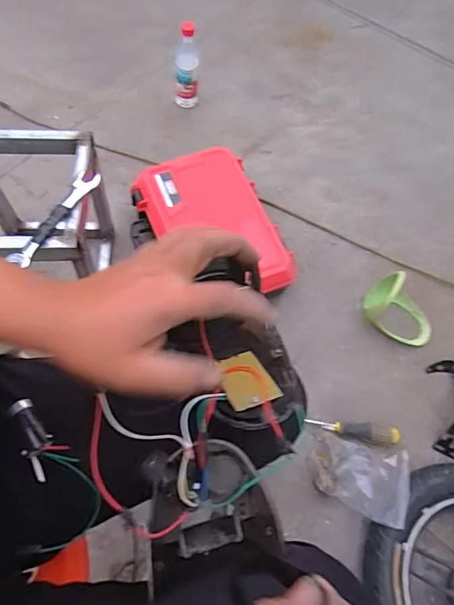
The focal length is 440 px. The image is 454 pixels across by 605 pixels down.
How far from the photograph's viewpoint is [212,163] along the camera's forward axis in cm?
99.2

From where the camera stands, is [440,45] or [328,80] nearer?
[328,80]

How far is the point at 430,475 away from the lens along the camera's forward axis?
0.823 metres

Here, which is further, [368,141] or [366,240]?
[368,141]

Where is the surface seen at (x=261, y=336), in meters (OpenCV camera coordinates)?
(0.032, 0.030, 0.425)

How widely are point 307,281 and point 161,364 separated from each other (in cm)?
78.0

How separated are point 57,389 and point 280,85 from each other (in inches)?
47.75

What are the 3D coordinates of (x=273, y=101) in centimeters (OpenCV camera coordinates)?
(14.1, -61.1, 127.3)

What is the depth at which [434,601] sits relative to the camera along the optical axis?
80.0 cm

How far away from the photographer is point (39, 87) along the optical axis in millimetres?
1203

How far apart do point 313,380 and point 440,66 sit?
4.102 feet

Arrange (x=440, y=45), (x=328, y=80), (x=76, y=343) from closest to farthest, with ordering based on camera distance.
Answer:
(x=76, y=343)
(x=328, y=80)
(x=440, y=45)

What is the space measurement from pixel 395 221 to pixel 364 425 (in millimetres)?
526

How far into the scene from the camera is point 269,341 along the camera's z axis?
0.424 metres

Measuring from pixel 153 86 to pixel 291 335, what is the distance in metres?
0.895

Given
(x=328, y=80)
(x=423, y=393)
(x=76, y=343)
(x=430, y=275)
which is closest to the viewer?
(x=76, y=343)

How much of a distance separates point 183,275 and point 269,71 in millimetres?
1290

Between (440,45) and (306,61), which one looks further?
(440,45)

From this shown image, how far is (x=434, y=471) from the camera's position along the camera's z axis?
0.830m

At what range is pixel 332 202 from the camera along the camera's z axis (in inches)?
44.15

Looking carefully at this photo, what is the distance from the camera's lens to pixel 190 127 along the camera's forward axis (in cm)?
122.4

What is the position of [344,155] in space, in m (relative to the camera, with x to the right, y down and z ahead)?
(0.326, -0.411, 1.200)

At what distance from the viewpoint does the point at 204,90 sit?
1308 mm
